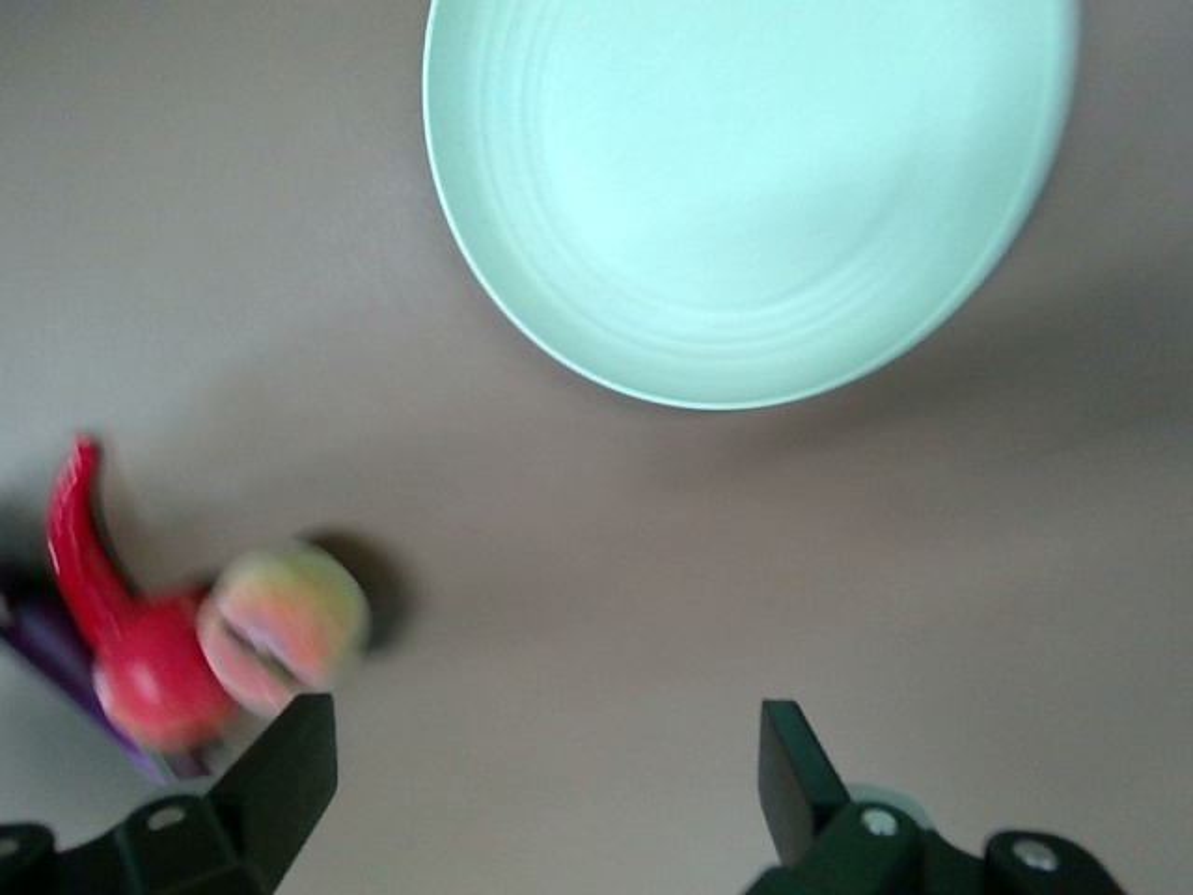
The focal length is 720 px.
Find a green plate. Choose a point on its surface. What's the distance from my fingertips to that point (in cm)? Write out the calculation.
Where the fingertips would meet: at (553, 713), depth ~ 16.4 cm
Green plate: at (727, 204), depth ~ 29.0 cm
Forward = object depth - fingertip depth = 29.0 - 16.4 = 12.6 cm
Right of the fingertips ~ 6.2 cm
Down from the fingertips ~ -15.9 cm
Distance = sqrt(forward**2 + right**2 + down**2) = sqrt(12.6**2 + 6.2**2 + (-15.9)**2) = 21.2 cm
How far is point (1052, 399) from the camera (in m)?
0.296
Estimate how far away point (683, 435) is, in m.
0.333
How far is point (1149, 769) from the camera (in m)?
0.346
